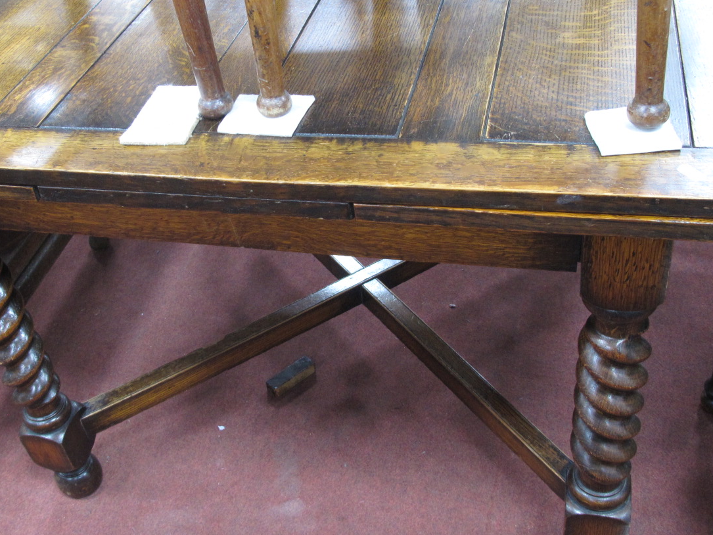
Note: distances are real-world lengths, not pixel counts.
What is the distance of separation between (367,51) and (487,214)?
0.37 meters

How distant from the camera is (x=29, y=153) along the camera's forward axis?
100 centimetres

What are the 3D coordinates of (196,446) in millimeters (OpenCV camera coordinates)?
(-311, 348, 1542)

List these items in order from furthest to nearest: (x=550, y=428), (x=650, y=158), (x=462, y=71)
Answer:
(x=550, y=428)
(x=462, y=71)
(x=650, y=158)

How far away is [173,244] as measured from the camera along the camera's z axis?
2120 millimetres

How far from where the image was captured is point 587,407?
3.65 ft

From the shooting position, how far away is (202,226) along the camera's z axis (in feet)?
3.44

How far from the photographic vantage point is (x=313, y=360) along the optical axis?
171cm

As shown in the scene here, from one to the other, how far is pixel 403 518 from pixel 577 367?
0.46 m

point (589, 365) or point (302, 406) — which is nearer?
point (589, 365)

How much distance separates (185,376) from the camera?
56.4 inches

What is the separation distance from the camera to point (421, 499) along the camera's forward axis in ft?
4.65

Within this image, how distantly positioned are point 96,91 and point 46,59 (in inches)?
6.3

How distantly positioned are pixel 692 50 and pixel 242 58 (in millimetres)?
599

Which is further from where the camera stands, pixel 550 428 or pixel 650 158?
pixel 550 428

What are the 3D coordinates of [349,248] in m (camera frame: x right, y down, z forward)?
(-0.01, -0.02, 1.03)

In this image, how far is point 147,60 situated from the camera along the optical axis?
3.83 ft

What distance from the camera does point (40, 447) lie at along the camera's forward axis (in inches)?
53.8

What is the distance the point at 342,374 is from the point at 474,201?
0.88 m

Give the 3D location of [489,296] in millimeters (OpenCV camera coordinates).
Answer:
(302, 65, 1846)

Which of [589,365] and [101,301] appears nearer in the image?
[589,365]

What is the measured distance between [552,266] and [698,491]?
25.1 inches

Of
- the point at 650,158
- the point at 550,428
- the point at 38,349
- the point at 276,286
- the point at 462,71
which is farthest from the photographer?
the point at 276,286
